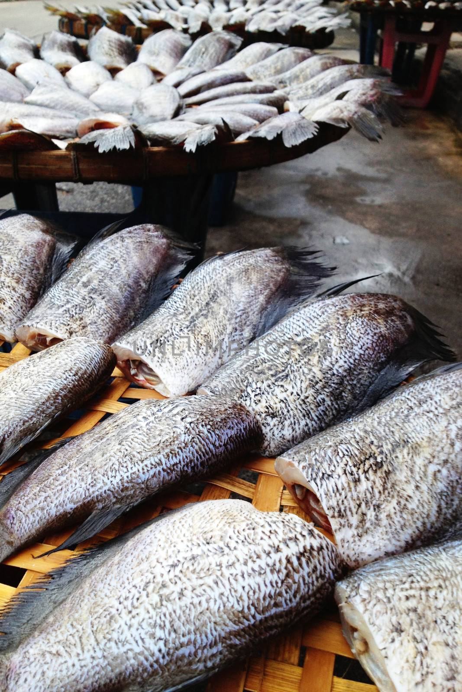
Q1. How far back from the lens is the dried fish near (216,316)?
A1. Around 42.8 centimetres.

